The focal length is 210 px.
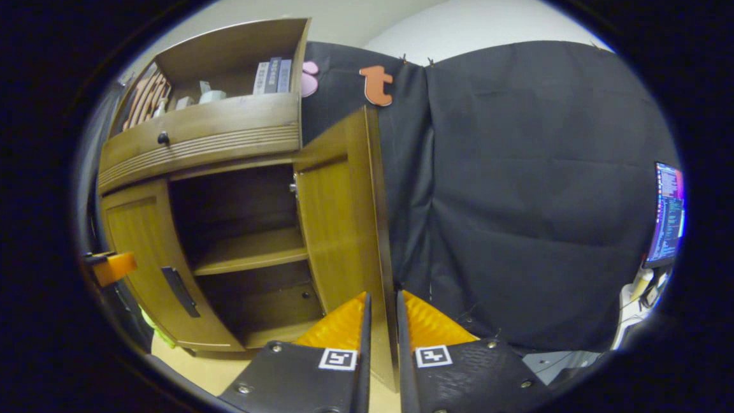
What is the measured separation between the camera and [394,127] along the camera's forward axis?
88.2 cm

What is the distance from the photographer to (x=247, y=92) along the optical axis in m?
0.554

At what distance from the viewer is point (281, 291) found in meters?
0.682

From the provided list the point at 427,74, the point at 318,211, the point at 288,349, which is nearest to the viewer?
the point at 288,349

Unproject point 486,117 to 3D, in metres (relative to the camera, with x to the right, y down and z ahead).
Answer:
(0.488, -0.424, 0.675)

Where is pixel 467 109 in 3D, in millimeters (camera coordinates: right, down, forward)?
(436, -493, 738)

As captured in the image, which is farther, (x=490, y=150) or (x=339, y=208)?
(x=490, y=150)

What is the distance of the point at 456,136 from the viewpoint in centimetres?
80.3

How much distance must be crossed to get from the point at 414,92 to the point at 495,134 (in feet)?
1.661

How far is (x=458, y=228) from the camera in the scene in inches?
32.52

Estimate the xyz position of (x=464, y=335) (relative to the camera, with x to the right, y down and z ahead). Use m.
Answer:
(0.045, 0.069, 0.071)

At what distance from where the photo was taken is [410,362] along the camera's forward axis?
0.188ft

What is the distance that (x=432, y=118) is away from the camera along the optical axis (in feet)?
2.925

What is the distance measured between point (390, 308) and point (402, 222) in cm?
80.3

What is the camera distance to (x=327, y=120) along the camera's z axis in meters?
0.780

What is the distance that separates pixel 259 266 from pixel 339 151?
13.52 inches

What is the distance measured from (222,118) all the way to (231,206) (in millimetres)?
417

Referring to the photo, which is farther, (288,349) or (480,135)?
(480,135)

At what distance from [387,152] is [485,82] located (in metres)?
0.603

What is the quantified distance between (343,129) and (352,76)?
95.0cm

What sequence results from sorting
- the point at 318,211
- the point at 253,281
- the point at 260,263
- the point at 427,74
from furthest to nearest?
the point at 427,74 > the point at 253,281 > the point at 260,263 > the point at 318,211

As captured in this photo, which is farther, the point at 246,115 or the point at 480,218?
the point at 480,218

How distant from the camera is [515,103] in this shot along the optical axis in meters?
0.557
